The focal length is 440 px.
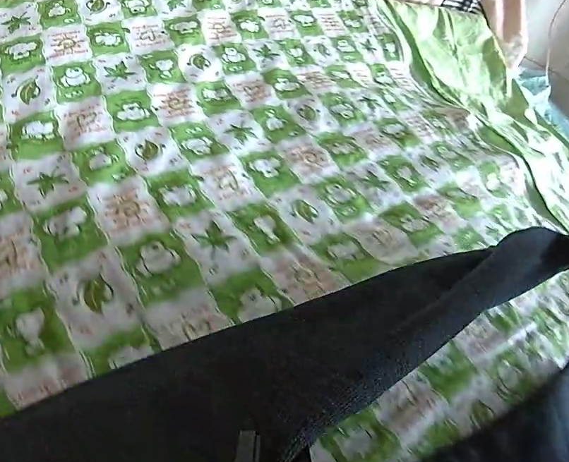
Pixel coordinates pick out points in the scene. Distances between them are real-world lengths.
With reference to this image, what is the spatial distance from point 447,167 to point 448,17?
0.428 metres

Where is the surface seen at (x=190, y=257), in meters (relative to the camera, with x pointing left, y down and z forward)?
(0.055, 0.014, 0.253)

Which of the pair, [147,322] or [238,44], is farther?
[238,44]

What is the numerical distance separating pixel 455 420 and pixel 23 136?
34.8 cm

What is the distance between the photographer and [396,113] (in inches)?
18.12

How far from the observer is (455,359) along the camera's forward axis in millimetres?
261

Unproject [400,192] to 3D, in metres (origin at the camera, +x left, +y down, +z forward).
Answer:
(-0.100, -0.037, 0.372)

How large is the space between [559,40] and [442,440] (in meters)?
1.753

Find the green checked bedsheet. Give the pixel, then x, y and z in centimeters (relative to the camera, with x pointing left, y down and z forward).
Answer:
(71, 179), at (13.8, -4.0, 26.3)

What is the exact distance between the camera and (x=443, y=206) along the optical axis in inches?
14.88

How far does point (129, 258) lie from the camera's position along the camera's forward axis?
238 millimetres

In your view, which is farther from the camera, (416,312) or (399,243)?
(399,243)

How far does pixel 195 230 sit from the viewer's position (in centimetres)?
26.9

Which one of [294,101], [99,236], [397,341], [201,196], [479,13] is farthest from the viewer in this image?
[479,13]

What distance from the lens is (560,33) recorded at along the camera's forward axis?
130.7cm

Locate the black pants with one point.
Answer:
(156, 426)

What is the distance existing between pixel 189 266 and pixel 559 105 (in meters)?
2.026

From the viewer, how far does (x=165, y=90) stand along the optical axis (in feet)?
1.178

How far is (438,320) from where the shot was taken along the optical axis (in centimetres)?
19.1
